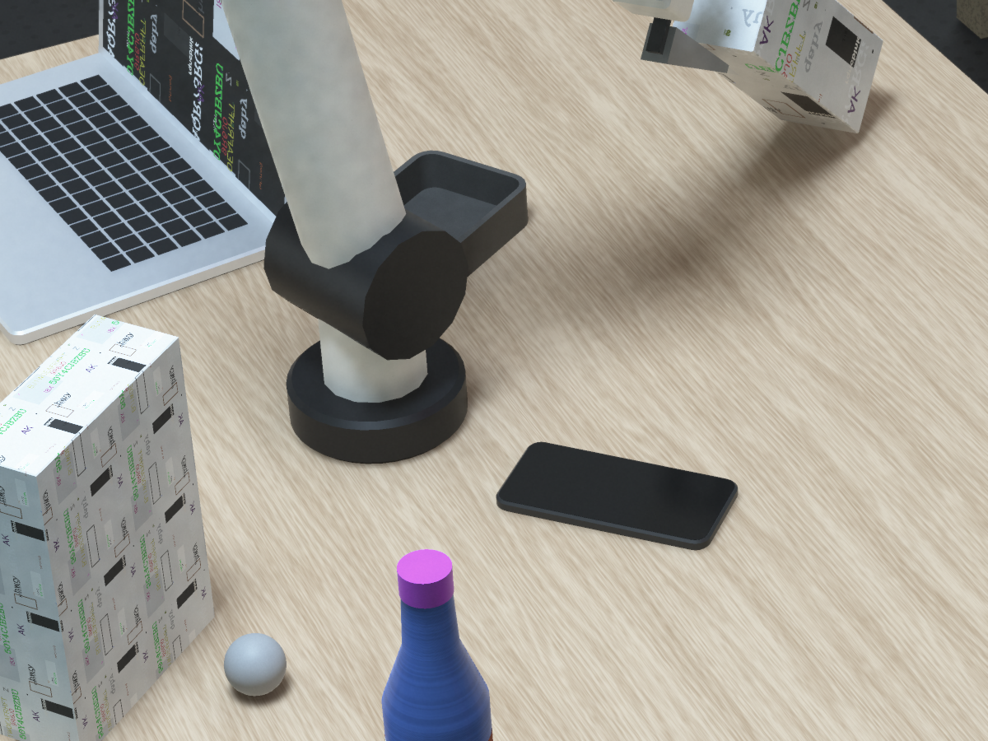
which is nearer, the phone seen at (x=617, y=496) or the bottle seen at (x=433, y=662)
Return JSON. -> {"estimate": "bottle"}
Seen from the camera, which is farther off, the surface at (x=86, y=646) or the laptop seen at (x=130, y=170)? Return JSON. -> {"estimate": "laptop seen at (x=130, y=170)"}
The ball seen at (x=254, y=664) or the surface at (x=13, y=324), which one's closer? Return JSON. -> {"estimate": "ball seen at (x=254, y=664)"}
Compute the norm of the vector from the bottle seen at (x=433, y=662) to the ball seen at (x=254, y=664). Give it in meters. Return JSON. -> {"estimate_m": 0.26}
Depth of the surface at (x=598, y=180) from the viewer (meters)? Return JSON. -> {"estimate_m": 2.64}
